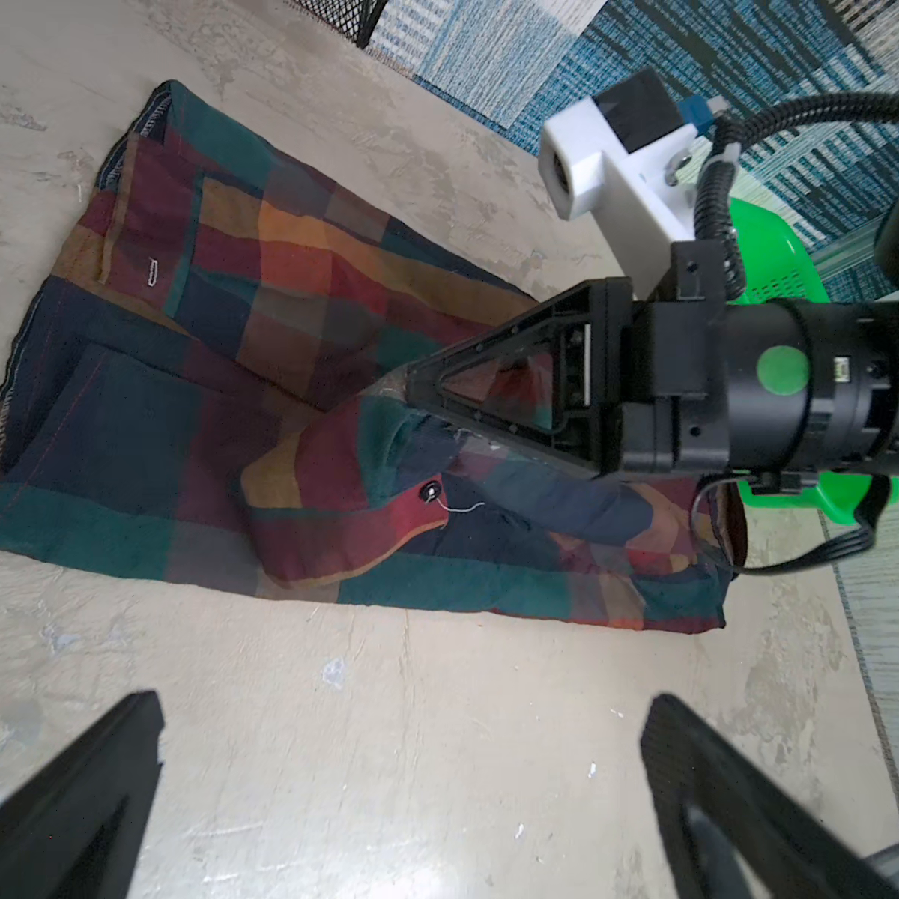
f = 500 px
Does the cloth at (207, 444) appear on the right-hand side relative to the gripper? (yes/no) Answer: no
Tell me how much farther the gripper must advance to line up with the cloth. Answer: approx. 211 millimetres
